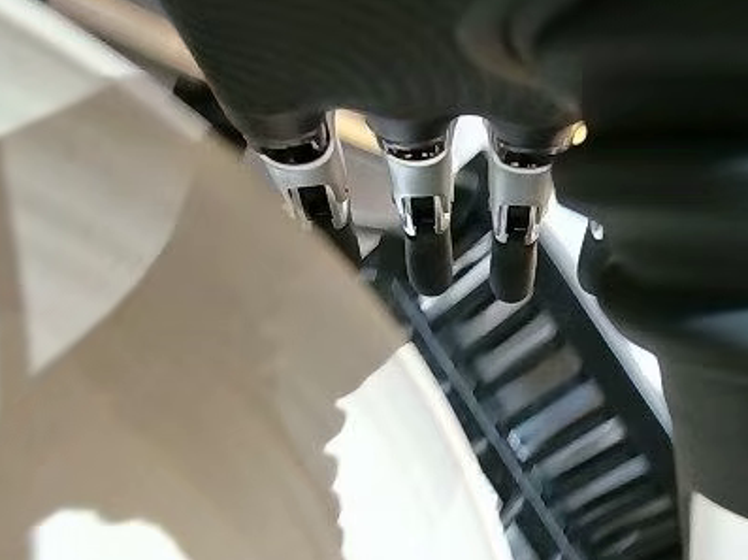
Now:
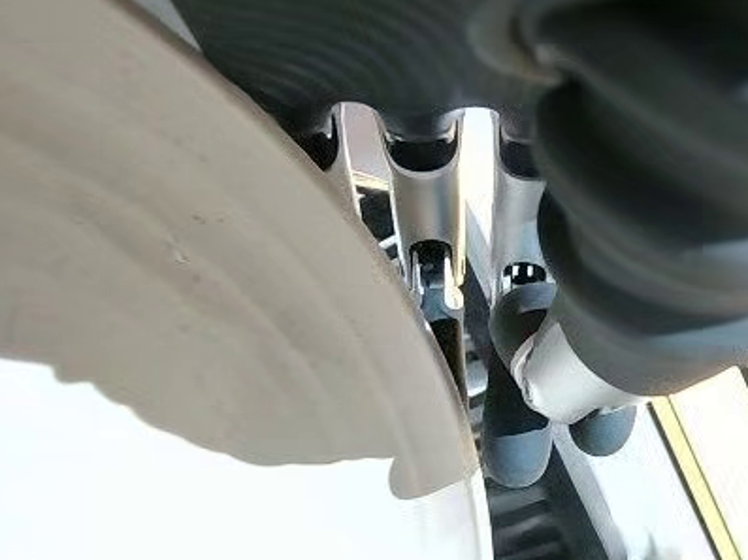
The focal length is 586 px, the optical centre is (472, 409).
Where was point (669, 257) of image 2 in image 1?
on the gripper
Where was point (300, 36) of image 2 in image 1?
on the gripper
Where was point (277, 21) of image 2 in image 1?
on the gripper
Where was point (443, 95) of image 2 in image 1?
on the gripper
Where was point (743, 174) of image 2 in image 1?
on the gripper
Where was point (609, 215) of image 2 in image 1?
on the gripper
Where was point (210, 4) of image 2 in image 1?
on the gripper
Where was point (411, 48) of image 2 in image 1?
on the gripper
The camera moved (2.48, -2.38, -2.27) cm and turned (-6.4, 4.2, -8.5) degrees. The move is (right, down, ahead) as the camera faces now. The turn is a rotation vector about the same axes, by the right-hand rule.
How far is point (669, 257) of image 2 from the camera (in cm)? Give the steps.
Match in image 1: it moves with the camera, so can't triangulate
Depth ≈ 5.9 cm
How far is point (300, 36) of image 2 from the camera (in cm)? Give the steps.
Match in image 1: it moves with the camera, so can't triangulate
Depth ≈ 7.2 cm
